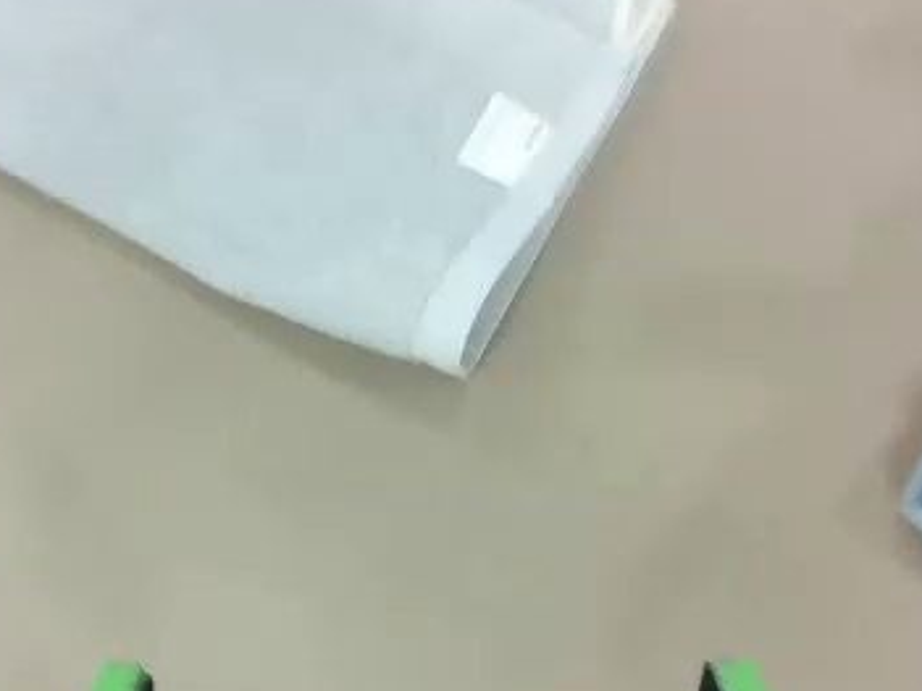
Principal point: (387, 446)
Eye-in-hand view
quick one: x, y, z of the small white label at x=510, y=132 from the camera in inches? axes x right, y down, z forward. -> (1.9, -4.9, 14.3)
